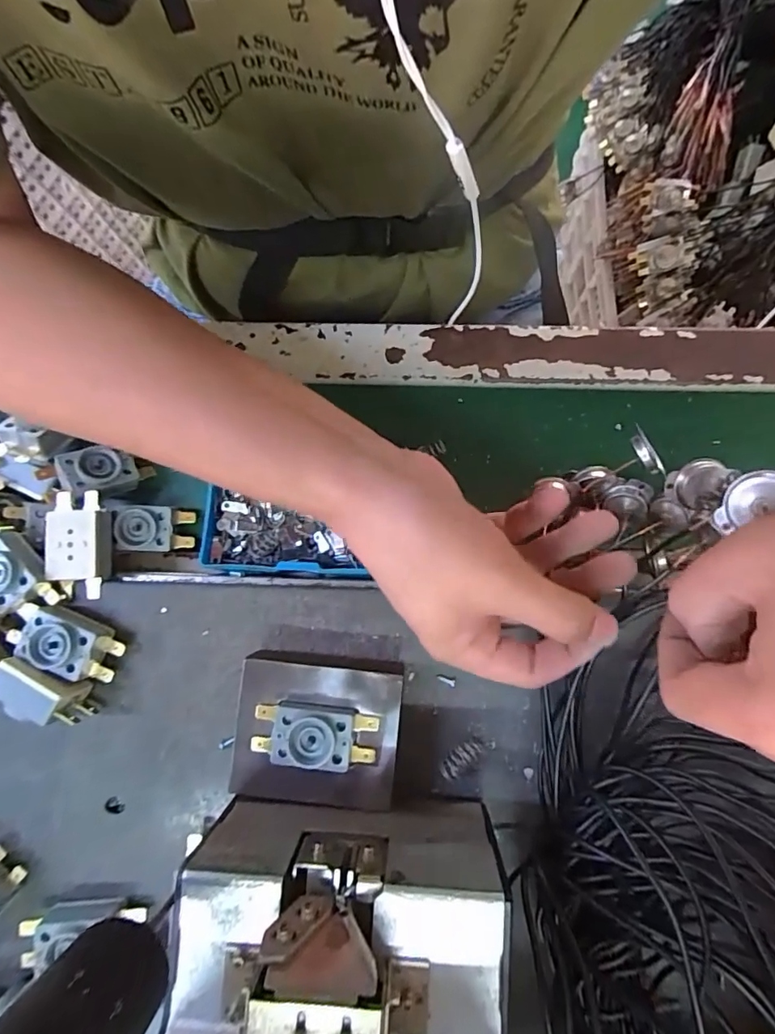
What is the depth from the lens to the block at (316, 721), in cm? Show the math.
Opposite edges: (236, 722), (398, 739)
True size parallel to the image plane ≈ 8.3 cm
Apparent size = √((398 - 236)² + (739 - 722)²) = 163 px
Focal length ≈ 510 px
Distance = focal length × true size / apparent size = 510 × 8.3 / 163 = 26.0 cm
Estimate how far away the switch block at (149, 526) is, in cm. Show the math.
Opposite edges: (112, 530), (196, 532)
True size parallel to the image plane ≈ 5.1 cm
Apparent size = √((196 - 112)² + (532 - 530)²) = 84 px
Distance = focal length × true size / apparent size = 510 × 5.1 / 84 = 31.0 cm
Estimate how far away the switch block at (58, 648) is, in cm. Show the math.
Opposite edges: (7, 632), (112, 677)
True size parallel to the image plane ≈ 6.1 cm
Apparent size = √((112 - 7)² + (677 - 632)²) = 114 px
Distance = focal length × true size / apparent size = 510 × 6.1 / 114 = 27.3 cm
